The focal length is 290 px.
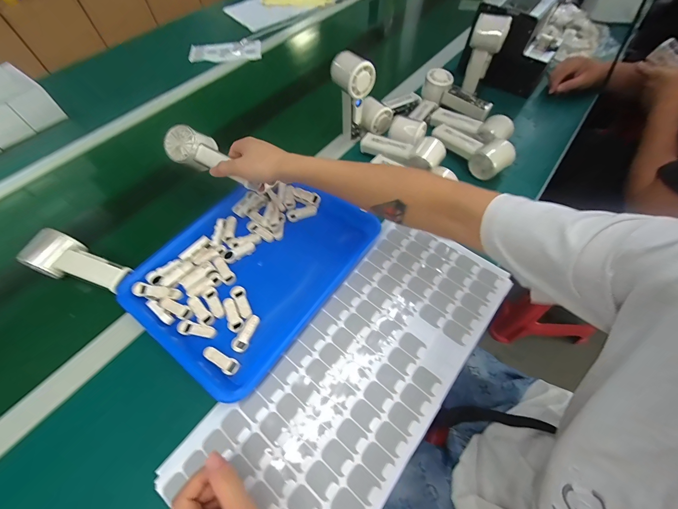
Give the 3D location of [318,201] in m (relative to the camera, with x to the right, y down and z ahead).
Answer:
(-0.036, -0.093, 0.510)

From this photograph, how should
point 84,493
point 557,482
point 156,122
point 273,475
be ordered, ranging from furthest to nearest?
1. point 156,122
2. point 84,493
3. point 273,475
4. point 557,482

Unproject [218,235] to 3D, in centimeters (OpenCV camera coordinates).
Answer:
(-19.5, -3.1, 47.1)

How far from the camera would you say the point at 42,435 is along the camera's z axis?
0.455 m

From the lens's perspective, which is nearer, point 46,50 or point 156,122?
point 156,122

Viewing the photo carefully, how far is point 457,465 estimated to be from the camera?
460 mm

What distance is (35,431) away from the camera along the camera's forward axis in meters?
0.454

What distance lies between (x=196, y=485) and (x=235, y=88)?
3.020 feet

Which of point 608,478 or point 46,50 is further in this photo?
point 46,50

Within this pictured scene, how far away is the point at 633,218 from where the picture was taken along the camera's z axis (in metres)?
0.231

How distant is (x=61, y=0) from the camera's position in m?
1.699

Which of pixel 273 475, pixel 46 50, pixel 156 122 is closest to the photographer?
pixel 273 475

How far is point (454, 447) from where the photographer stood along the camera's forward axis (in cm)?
48.4

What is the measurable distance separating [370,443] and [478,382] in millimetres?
278

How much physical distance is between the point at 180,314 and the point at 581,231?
0.471m

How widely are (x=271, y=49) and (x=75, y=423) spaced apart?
3.110 ft

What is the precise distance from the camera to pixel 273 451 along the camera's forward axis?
0.330 meters

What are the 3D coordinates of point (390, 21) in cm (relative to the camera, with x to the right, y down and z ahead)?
(22.5, -101.3, 126.3)

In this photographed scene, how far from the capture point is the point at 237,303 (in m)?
0.417

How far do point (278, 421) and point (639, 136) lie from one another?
3.204ft

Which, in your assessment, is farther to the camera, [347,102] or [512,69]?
[512,69]

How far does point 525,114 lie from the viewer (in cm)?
64.9

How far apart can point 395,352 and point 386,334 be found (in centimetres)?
2.5
